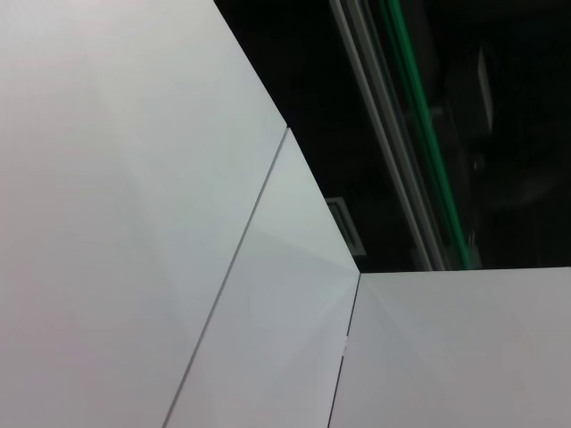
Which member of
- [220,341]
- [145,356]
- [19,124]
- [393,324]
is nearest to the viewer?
[19,124]

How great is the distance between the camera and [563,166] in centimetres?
272.3

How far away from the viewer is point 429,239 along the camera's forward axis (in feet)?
9.340

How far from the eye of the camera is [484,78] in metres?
2.487

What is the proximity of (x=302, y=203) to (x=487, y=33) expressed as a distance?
72.94 inches

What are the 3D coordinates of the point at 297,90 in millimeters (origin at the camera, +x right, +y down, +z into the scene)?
(81, -570, 2450)

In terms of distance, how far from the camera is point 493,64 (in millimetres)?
2437

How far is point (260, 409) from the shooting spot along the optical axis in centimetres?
69.2

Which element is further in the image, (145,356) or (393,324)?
(393,324)

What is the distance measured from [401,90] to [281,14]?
60.1 centimetres

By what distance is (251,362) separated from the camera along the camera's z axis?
2.251ft

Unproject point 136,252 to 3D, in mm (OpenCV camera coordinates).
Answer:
(-140, 35, 532)

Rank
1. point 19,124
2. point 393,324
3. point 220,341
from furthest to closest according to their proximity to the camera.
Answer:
point 393,324 → point 220,341 → point 19,124

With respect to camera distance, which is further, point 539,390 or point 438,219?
point 438,219

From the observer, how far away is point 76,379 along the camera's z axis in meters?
0.455

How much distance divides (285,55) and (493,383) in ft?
5.911

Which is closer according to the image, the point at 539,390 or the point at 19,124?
the point at 19,124

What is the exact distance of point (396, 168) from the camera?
257.7 cm

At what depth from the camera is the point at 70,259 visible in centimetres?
46.6

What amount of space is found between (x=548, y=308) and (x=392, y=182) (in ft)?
5.751

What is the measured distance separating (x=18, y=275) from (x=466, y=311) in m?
0.755

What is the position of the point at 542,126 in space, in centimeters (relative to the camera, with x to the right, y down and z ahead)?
(124.2, -43.0, 260.0)

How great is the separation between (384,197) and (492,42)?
855 mm
